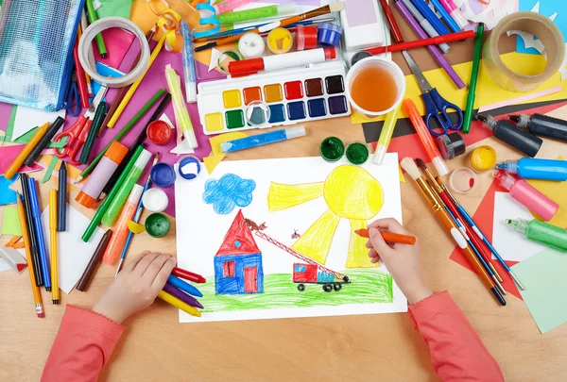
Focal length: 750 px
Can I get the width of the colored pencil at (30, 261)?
0.6cm
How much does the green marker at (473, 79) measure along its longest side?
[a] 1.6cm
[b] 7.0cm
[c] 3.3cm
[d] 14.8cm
d
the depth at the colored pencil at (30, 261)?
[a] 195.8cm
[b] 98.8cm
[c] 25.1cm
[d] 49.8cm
b
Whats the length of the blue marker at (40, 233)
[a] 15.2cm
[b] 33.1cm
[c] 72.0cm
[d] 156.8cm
a
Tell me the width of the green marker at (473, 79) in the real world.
0.9cm
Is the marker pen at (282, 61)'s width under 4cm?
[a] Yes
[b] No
a
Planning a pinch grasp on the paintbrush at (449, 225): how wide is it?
1.4cm
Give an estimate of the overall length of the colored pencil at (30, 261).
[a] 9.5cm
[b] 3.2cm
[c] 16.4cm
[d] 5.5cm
c
